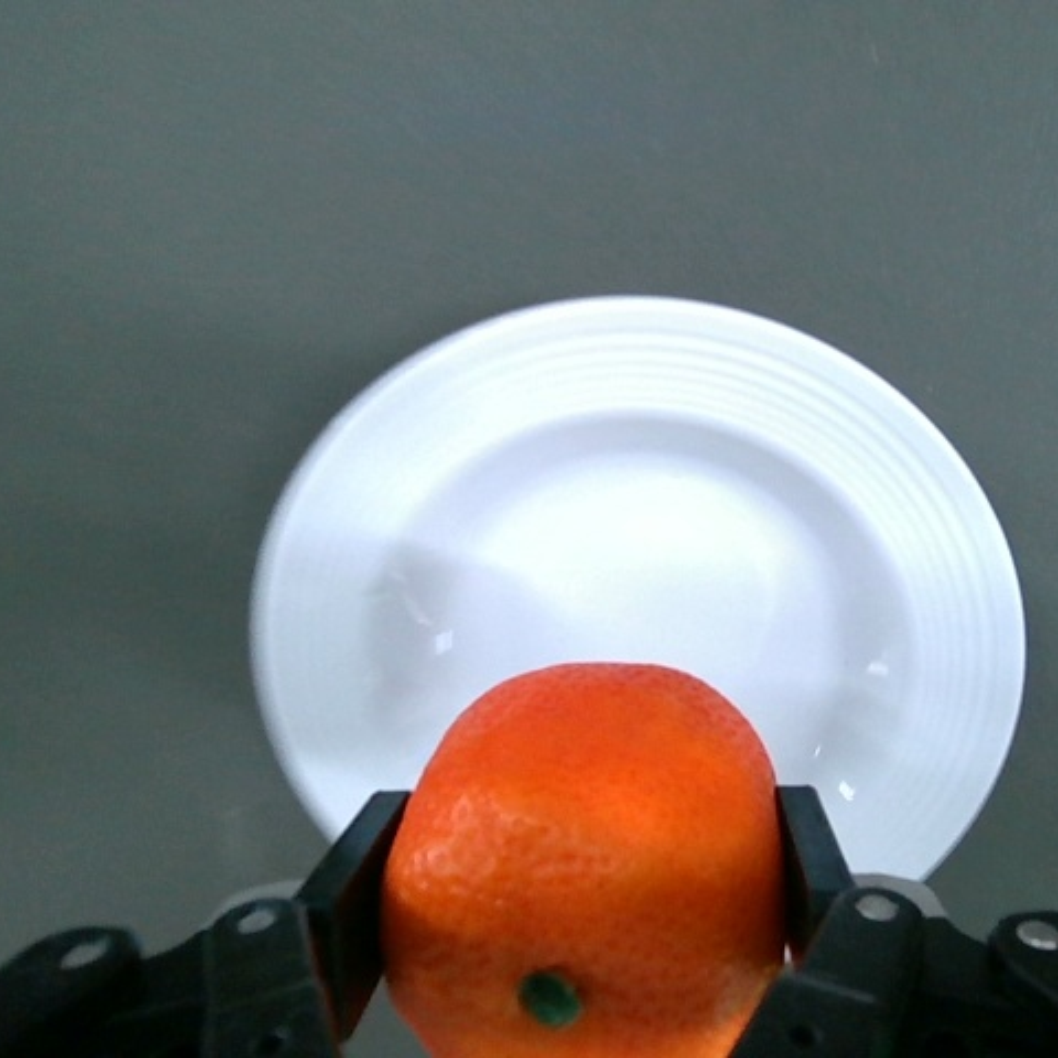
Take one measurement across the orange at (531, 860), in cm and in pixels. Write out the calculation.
Actual span ≈ 6.1 cm
Edge pixels: (389, 860), (781, 860)
Apparent span = 781 - 389 = 392 px
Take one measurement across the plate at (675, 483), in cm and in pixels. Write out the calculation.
Actual span ≈ 22.0 cm
Edge pixels: (262, 548), (1018, 605)
Apparent span = √((1018 - 262)² + (605 - 548)²) = 758 px
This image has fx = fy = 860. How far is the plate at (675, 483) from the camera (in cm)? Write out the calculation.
Distance = focal length · actual span / apparent span = 860 · 22.0 / 758 = 25.0 cm
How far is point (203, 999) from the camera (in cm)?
9.7
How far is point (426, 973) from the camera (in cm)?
12.1
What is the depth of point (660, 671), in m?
0.152
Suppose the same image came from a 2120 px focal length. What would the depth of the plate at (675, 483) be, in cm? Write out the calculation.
Distance = focal length · actual span / apparent span = 2120 · 22.0 / 758 = 61.5 cm
